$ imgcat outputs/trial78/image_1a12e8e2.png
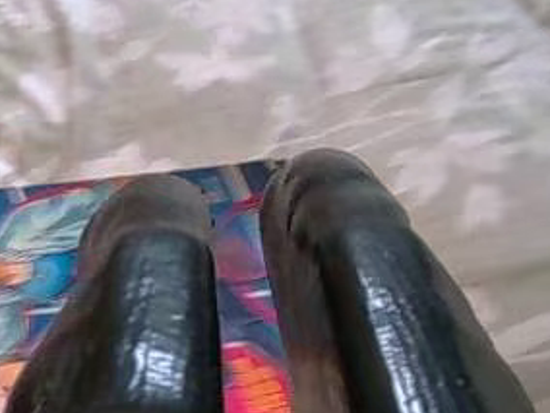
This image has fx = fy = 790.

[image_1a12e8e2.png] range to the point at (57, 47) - 48.9 centimetres
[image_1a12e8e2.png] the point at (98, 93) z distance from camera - 46.6 centimetres
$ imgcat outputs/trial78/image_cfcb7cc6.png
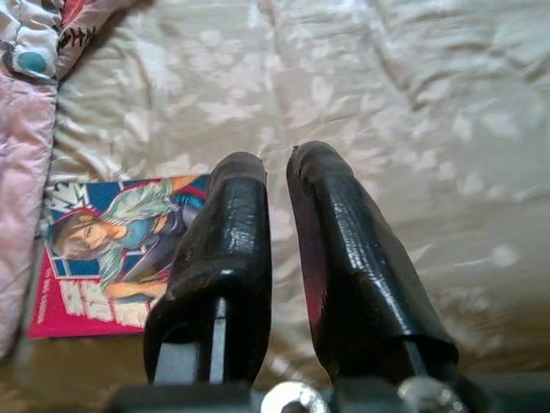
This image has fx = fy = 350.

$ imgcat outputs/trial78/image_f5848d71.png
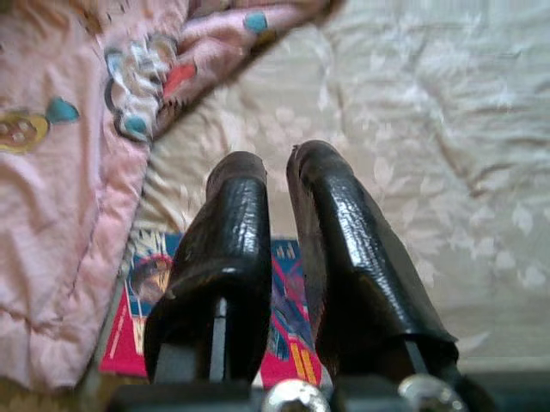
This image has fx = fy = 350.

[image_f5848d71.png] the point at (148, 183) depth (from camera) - 43.6 centimetres
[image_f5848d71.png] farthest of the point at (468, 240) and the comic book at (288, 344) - the point at (468, 240)
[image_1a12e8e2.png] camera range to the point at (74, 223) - 40.0 centimetres
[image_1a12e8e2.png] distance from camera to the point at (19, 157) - 43.8 centimetres
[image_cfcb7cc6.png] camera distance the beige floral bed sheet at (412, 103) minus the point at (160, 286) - 8.4 centimetres
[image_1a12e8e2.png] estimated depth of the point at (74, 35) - 49.5 centimetres
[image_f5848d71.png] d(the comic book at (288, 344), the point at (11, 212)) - 33.5 centimetres
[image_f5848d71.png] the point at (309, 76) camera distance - 53.8 centimetres
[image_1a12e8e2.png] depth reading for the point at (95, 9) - 50.8 centimetres
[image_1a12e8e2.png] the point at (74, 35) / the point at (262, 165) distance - 17.1 centimetres
